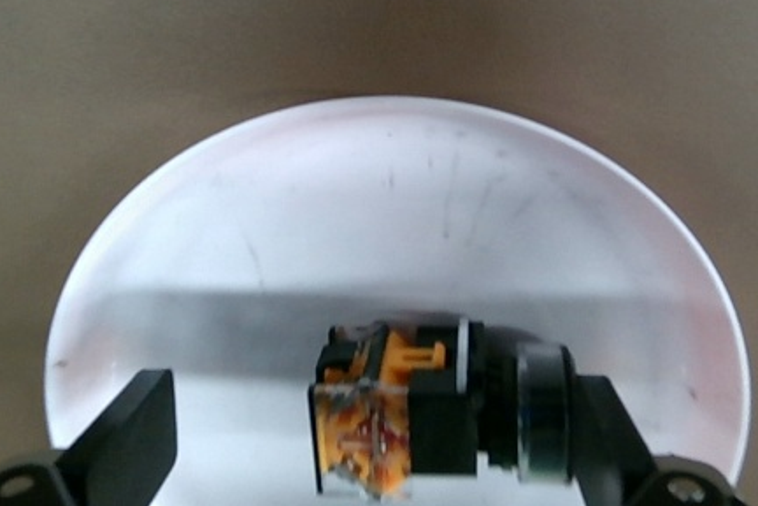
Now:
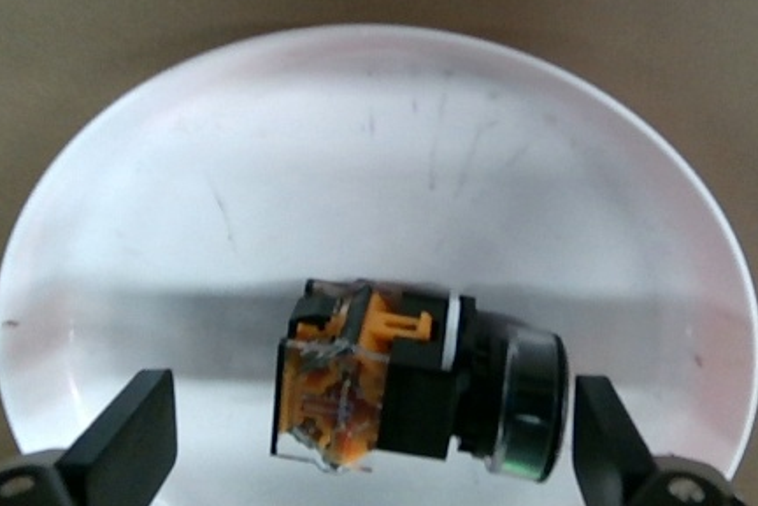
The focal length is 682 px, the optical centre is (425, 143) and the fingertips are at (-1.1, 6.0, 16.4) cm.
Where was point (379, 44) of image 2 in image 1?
[399, 111]
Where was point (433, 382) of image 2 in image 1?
[451, 405]
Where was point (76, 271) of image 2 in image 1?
[120, 316]
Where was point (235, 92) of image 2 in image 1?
[267, 152]
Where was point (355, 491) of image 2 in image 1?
out of view
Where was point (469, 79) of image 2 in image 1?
[480, 140]
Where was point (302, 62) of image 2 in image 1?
[329, 126]
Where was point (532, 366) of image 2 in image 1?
[541, 378]
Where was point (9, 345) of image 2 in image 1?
[58, 384]
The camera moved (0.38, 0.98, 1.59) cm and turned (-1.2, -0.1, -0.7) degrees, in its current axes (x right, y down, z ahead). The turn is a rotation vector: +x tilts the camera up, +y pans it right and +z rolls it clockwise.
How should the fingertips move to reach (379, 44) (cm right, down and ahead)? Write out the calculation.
Same point in image 1: (399, 111)
Lens distortion: small
Without the rotation = (399, 111) rotated by (1.2, 0.1, 0.7) degrees = (401, 96)
Disparity in y = 96 − 44 = 52 px
Pixels from centre = 96 − 143 = -47 px
Depth = (focal length × move down − pixels from centre × move ahead) ÷ disparity = (682 × 0.98 − (-47) × 1.59) ÷ 52 = (668.36 − (-74.73)) ÷ 52 = 743.09 ÷ 52 = 14.3 cm
Right of the camera = (x − centre x) × depth ÷ focal length = (379 − 425) × 14.3 ÷ 682 = -1.0 cm
Down from the camera = (y − centre y) × depth ÷ focal length = (44 − 143) × 14.3 ÷ 682 = -2.1 cm
Offset = (right, down, depth) − fingertips = (-1.0, -2.1, 14.3) − (-1.1, 6.0, 16.4) = (0.1, -8.1, -2.1) cm
Between the fingers? no
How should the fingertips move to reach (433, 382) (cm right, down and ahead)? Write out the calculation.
Same point in image 1: (451, 405)
Lens distortion: small
Without the rotation = (451, 405) rotated by (1.2, 0.1, 0.7) degrees = (449, 389)
Disparity in x = 449 − 433 = 16 px
Pixels from centre = 449 − 425 = 24 px
Depth = (focal length × move right − pixels from centre × move ahead) ÷ disparity = (682 × 0.38 − 24 × 1.59) ÷ 16 = (259.16 − 38.16) ÷ 16 = 221 ÷ 16 = 13.8 cm
Right of the camera = (x − centre x) × depth ÷ focal length = (433 − 425) × 13.8 ÷ 682 = 0.2 cm
Down from the camera = (y − centre y) × depth ÷ focal length = (382 − 143) × 13.8 ÷ 682 = 4.8 cm
Offset = (right, down, depth) − fingertips = (0.2, 4.8, 13.8) − (-1.1, 6.0, 16.4) = (1.3, -1.2, -2.6) cm
Between the fingers? maybe
